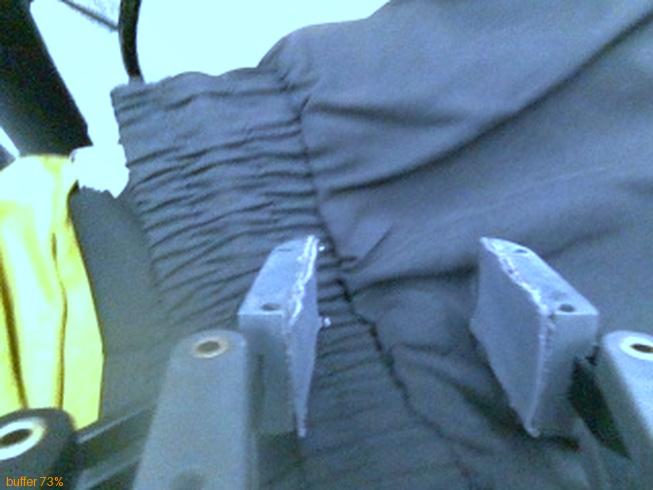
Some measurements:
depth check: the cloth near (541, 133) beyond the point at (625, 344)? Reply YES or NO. YES
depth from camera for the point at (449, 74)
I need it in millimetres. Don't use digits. one hundred seventy-seven millimetres
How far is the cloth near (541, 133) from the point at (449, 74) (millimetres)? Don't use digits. forty-four millimetres
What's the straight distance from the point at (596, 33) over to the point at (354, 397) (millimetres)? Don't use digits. one hundred sixty-nine millimetres
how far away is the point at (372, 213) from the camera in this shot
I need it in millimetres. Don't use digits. one hundred seventy-two millimetres
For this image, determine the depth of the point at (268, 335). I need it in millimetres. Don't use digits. seventy-four millimetres
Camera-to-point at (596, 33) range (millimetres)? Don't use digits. one hundred seventy millimetres
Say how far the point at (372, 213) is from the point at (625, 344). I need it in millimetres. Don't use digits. one hundred fourteen millimetres
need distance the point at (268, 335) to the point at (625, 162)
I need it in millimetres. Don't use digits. one hundred fifty-four millimetres
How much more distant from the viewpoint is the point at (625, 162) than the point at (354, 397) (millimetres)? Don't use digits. thirty-one millimetres
